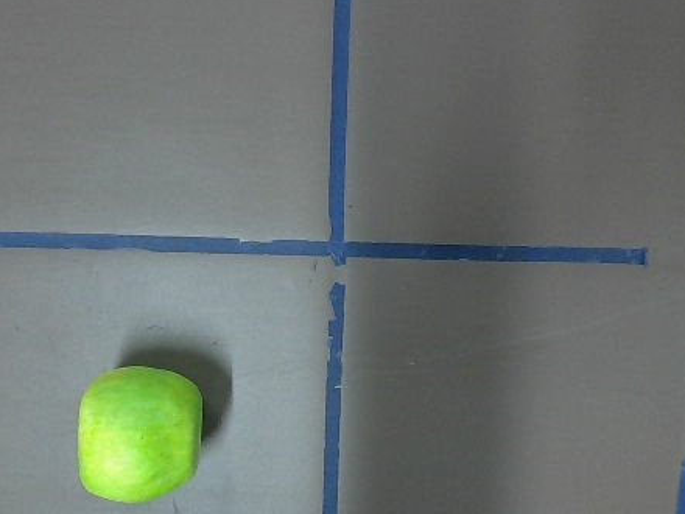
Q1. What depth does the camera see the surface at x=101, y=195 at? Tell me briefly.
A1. Approximately 45.8 cm.

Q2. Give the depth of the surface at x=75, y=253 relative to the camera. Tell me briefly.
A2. Estimated at 46.2 cm.

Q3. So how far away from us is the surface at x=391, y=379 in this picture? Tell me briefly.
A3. Around 47.3 cm.

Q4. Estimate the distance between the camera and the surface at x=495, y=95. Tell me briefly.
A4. That's 45.4 cm.

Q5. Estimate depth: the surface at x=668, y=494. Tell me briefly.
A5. Looks like 48.3 cm.

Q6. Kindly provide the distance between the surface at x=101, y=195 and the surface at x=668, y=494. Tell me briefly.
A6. My estimate is 42.3 cm.

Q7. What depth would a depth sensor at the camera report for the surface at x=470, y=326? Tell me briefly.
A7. Looks like 46.9 cm.

